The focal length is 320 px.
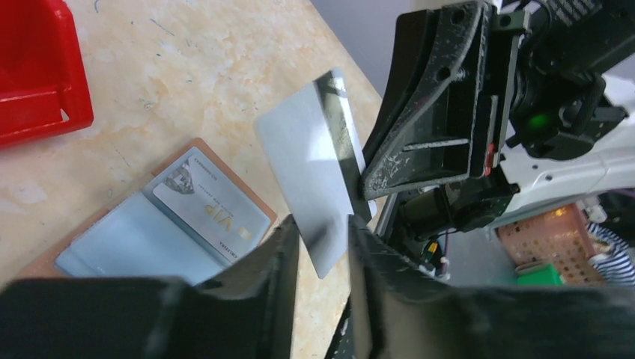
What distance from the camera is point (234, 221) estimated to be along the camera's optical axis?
0.269m

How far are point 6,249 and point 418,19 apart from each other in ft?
0.865

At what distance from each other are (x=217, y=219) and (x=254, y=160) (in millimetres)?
90

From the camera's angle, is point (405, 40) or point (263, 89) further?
point (263, 89)

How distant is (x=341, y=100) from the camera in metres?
0.146

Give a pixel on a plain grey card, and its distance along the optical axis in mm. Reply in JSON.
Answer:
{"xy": [311, 160], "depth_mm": 137}

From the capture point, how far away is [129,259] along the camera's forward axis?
0.199m

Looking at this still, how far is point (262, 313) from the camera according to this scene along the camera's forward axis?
0.061m

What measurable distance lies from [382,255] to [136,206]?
186 mm

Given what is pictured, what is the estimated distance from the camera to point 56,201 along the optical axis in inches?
7.70

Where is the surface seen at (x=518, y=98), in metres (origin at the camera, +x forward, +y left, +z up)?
(0.228, -0.139, 0.058)

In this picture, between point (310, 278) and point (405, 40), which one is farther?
point (310, 278)

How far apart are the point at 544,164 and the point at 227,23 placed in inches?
16.51

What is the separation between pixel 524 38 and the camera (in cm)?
23.0

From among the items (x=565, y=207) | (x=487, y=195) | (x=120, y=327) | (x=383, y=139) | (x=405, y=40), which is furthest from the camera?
(x=565, y=207)

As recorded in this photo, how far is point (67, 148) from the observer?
0.697ft

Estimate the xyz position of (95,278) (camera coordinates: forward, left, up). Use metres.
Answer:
(0.034, 0.025, -0.011)

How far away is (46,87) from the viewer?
0.178 metres
